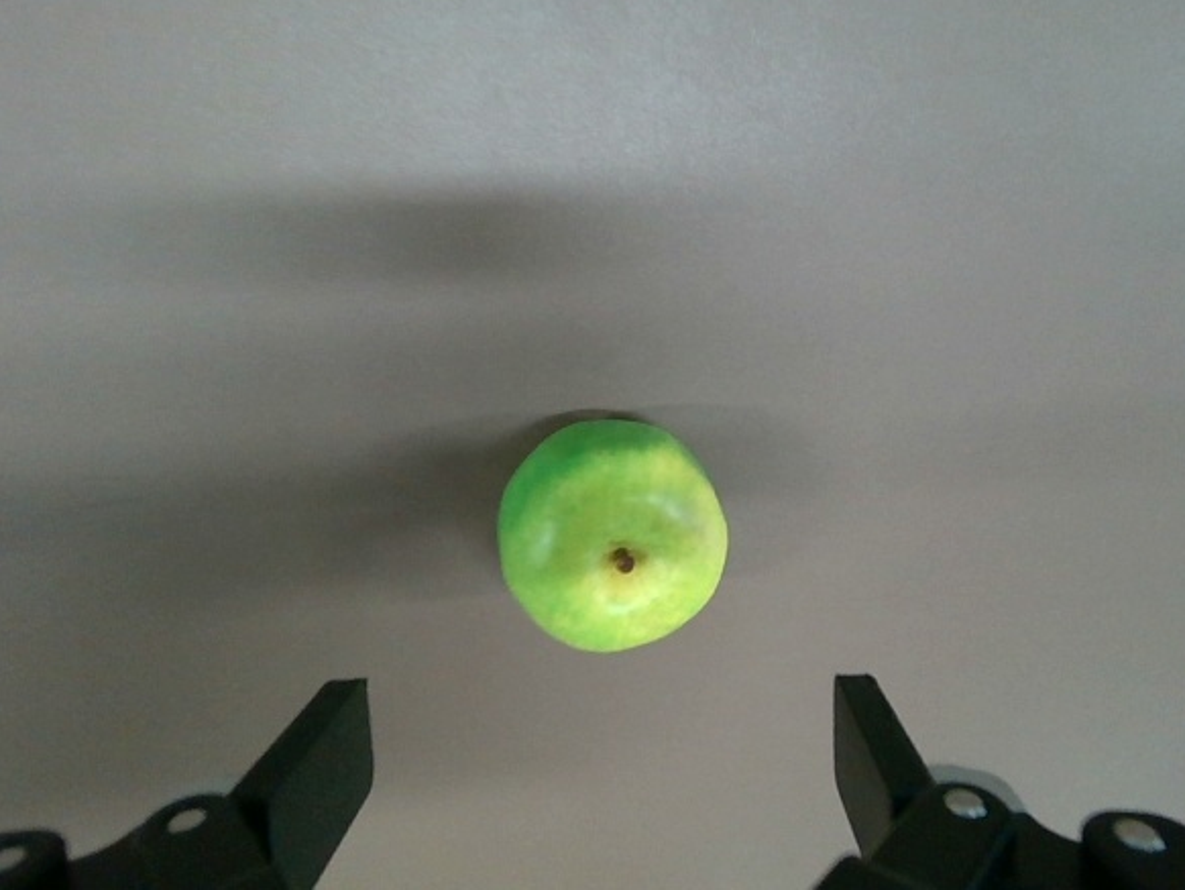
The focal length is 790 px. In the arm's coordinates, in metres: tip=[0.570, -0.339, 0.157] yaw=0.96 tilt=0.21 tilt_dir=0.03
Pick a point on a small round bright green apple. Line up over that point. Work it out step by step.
Small round bright green apple: pixel (611, 528)
Spot straight below the gripper: (579, 503)
Error right in the image ≈ 0.011 m
Error up in the image ≈ -0.008 m
Image right, in the arm's axes = (cos(yaw), sin(yaw)) = (cos(0.96), sin(0.96)) = (0.574, 0.819)
Image up, in the arm's axes = (-sin(yaw), cos(yaw)) = (-0.819, 0.574)
Move = error right × image right + error up × image up = 0.011 × (0.574, 0.819) + (-0.008) × (-0.819, 0.574) = (0.013, 0.004) m
Target = tip + move = (0.570, -0.339) + (0.013, 0.004) = (0.583, -0.335) m
Length of the move = √(0.013² + 0.004²) = 0.014 m
Lined up already (within 0.02 m)? 0.014 < 0.02, so yes
